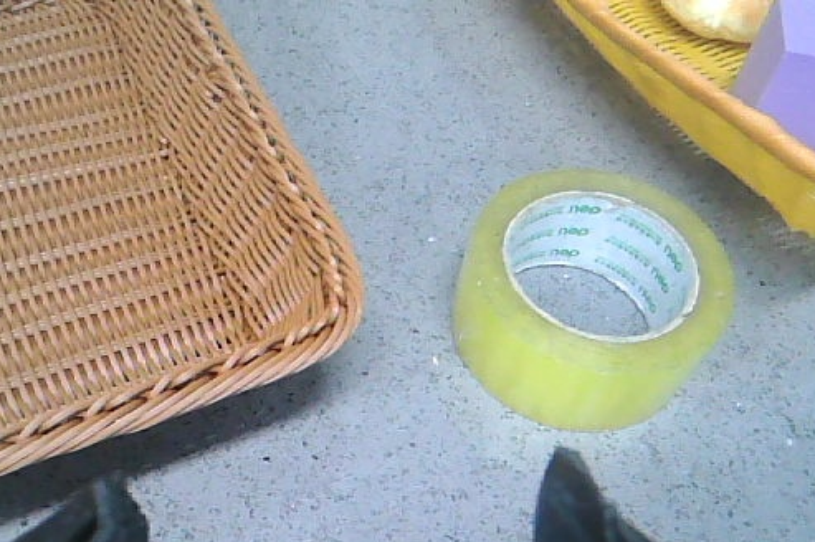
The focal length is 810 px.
### Do you know how wide the tape is? Tell me briefly.
Around 103 mm across.

### How far back from the lens is the basket near 90,243? Answer in a sentence.
That's 370 mm.

### Estimate the camera's range to the tape. Tell me briefly.
Maybe 373 mm.

